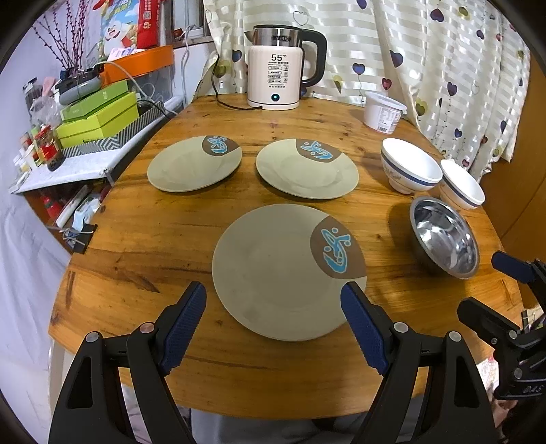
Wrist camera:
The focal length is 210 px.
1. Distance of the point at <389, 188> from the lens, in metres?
0.300 metres
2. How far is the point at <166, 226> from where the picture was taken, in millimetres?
235 millimetres
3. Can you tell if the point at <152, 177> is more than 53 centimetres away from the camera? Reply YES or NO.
NO
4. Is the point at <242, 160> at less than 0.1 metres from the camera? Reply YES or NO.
NO
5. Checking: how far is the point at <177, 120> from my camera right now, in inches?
17.5 inches
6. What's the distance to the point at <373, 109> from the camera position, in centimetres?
41.5 centimetres
